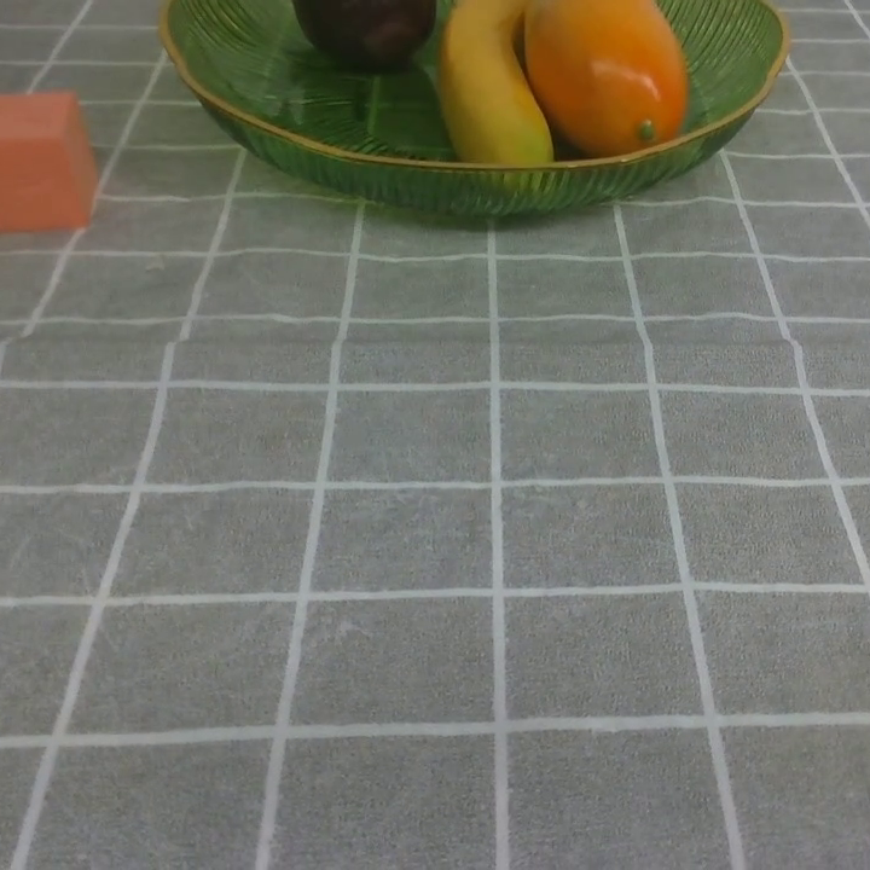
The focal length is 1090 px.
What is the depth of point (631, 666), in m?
0.258
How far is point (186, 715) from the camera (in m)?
0.244
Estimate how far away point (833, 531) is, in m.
0.296
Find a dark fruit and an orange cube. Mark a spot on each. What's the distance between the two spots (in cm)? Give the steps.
Dark fruit: at (360, 46), depth ~ 47.5 cm
Orange cube: at (22, 137), depth ~ 36.8 cm
Difference in the image plane ~ 11.7 cm
Depth difference = 47.5 - 36.8 = 10.7 cm
Straight-line distance = sqrt(difference in the image plane**2 + depth difference**2) = sqrt(11.7**2 + 10.7**2) = 15.9 cm
